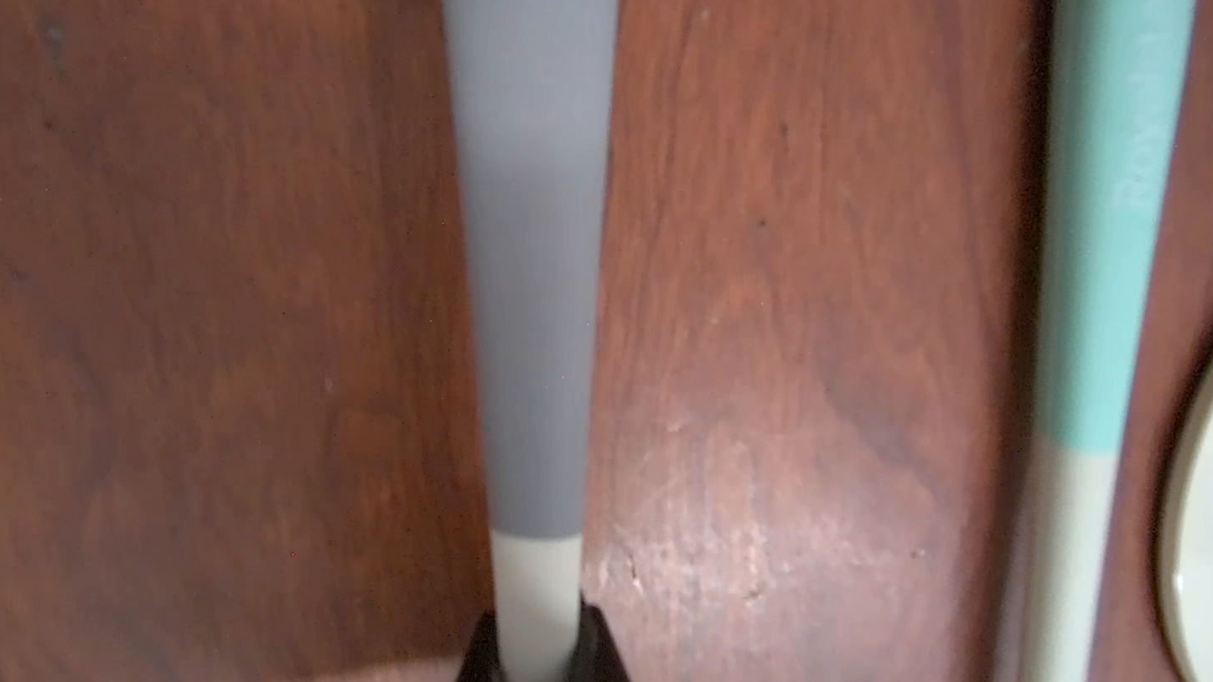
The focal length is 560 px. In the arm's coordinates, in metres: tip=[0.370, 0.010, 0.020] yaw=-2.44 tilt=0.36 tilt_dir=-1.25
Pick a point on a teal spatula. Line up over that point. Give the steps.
Teal spatula: pixel (1117, 136)
Going straight down, the gripper lands at: (536, 596)
Offset right in the picture ≈ 0.092 m
Offset up in the picture ≈ 0.077 m
Picture right, in the arm's axes = (cos(yaw), sin(yaw)) = (cos(-2.44), sin(-2.44)) = (-0.764, -0.645)
Picture up, in the arm's axes = (-sin(yaw), cos(yaw)) = (0.645, -0.764)
Move = offset right × picture right + offset up × picture up = 0.092 × (-0.764, -0.645) + 0.077 × (0.645, -0.764) = (-0.021, -0.118) m
Target = tip + move = (0.370, 0.010) + (-0.021, -0.118) = (0.349, -0.108) m
Distance to move = √((-0.021)² + (-0.118)²) = 0.120 m
Lined up to begin with (within 0.02 m)? 0.120 ≥ 0.02, so no
